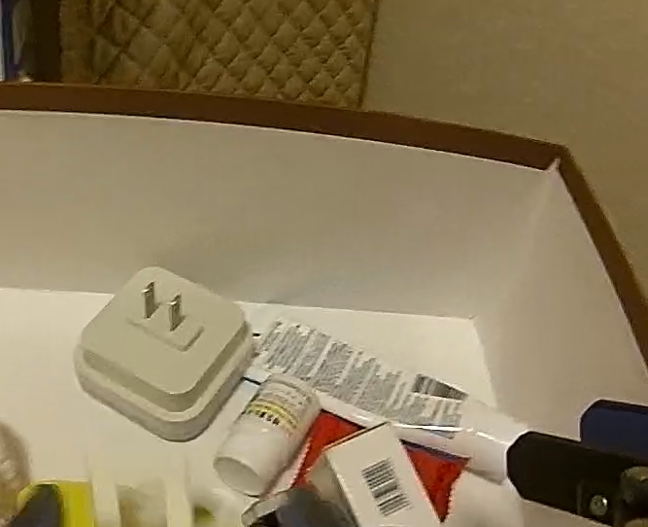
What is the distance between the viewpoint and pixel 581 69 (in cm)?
68.2

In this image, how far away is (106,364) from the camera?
0.927ft

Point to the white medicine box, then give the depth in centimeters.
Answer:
[377, 474], 23.9 centimeters

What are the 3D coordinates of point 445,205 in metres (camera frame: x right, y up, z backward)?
(0.055, 0.026, -0.322)

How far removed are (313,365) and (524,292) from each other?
0.106m

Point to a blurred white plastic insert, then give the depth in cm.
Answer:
(168, 514), 26.0 cm

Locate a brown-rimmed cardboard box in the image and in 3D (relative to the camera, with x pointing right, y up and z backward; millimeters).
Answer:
(159, 104), at (-62, 62, -271)

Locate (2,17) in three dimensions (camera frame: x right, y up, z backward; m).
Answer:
(-0.193, 0.158, -0.402)

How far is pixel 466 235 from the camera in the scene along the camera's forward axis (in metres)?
0.337

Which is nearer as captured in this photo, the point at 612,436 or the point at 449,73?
the point at 612,436

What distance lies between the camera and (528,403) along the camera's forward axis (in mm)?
325

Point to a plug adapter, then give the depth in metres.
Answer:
(162, 364), 0.284 metres

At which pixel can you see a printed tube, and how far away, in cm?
(354, 378), 33.0 cm

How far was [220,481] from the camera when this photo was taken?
11.34 inches

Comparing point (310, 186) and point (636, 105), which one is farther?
point (636, 105)

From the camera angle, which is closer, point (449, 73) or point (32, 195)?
point (32, 195)

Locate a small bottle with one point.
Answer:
[266,427]

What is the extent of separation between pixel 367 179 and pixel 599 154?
0.486m

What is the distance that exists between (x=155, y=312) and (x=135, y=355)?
21mm

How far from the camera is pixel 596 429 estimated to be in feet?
0.682

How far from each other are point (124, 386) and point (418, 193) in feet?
0.490

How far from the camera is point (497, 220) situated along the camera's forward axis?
33.1 centimetres

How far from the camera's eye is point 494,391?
1.164 feet
